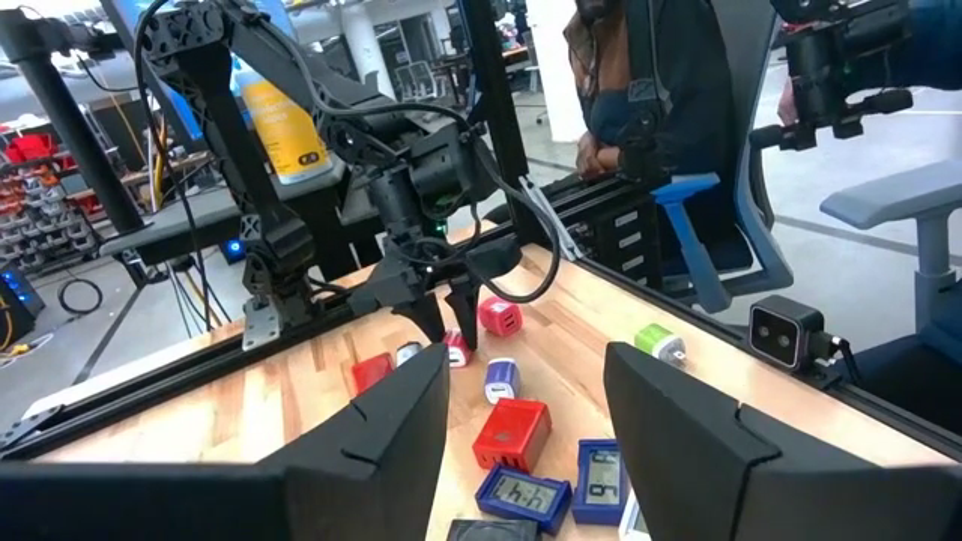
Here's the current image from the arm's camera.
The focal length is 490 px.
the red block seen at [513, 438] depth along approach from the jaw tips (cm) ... 21.5
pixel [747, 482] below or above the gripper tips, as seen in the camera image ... below
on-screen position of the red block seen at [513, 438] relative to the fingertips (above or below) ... below
